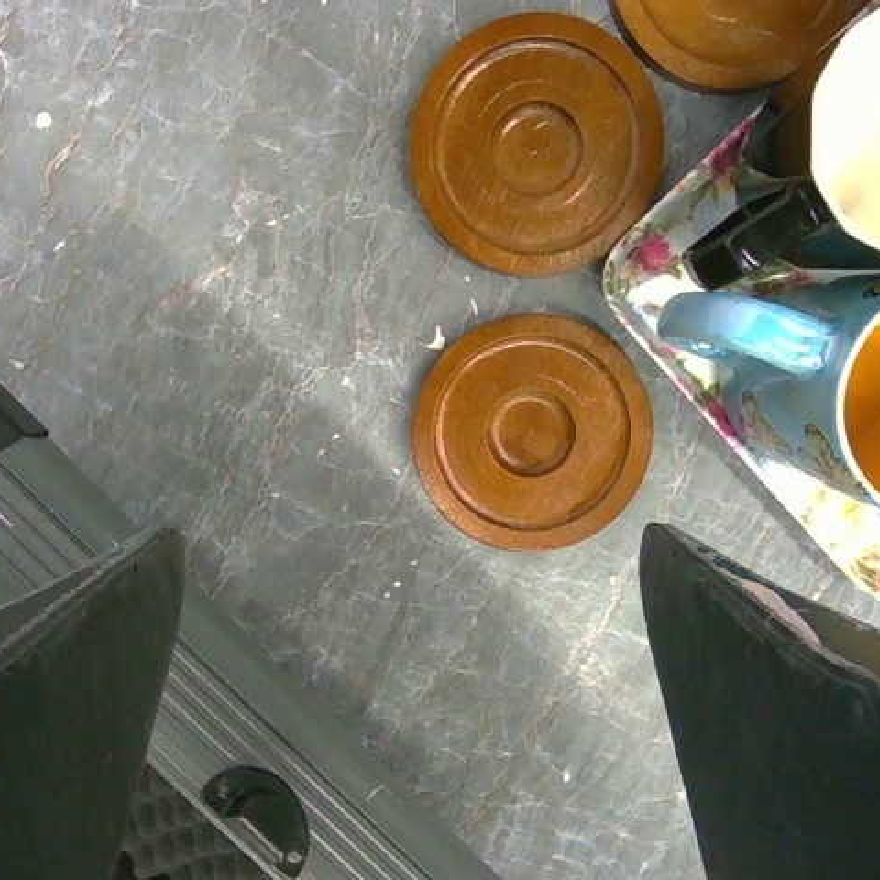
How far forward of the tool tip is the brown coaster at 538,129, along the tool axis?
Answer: about 242mm
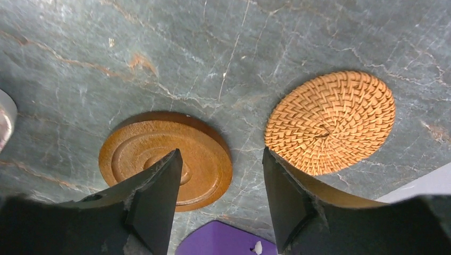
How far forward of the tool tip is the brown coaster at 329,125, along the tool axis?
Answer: about 30mm
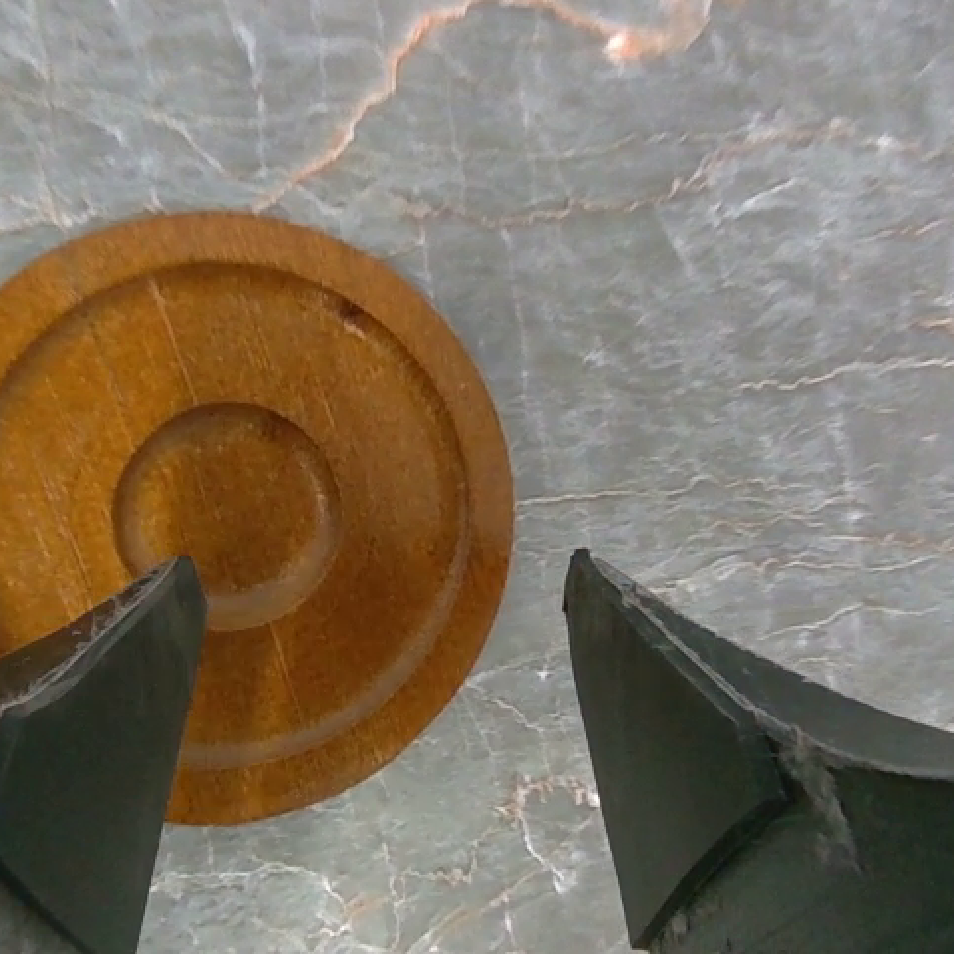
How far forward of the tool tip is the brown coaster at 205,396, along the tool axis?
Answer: about 27mm
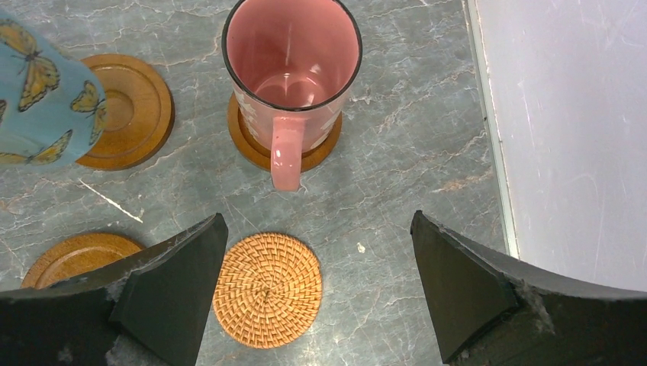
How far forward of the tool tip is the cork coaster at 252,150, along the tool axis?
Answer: about 135mm
